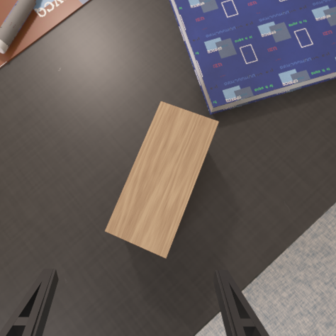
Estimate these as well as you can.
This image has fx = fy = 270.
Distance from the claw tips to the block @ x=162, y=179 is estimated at 8.0 centimetres.
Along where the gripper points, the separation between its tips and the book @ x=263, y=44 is 20.8 centimetres.
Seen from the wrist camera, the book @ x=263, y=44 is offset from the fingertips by 12.6 centimetres right.
